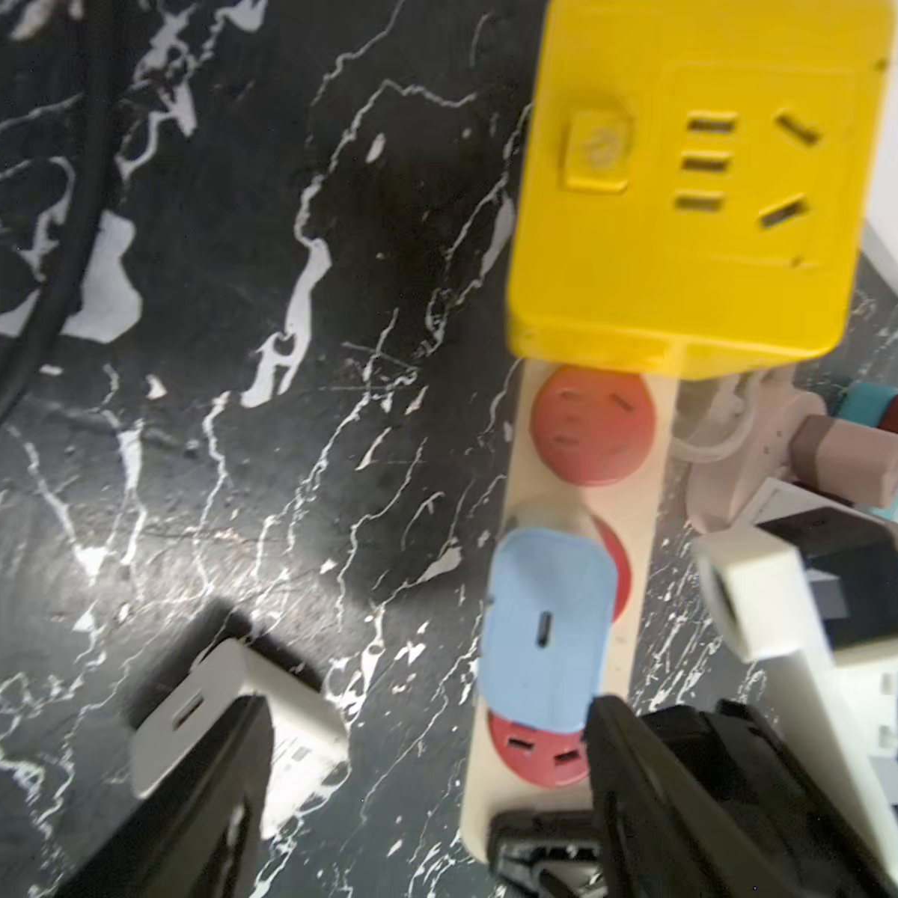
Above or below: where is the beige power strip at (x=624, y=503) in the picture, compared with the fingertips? above
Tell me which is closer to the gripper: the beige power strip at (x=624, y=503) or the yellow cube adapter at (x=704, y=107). beige power strip
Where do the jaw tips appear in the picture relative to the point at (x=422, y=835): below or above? above
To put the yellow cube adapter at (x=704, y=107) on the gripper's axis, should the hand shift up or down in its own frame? up
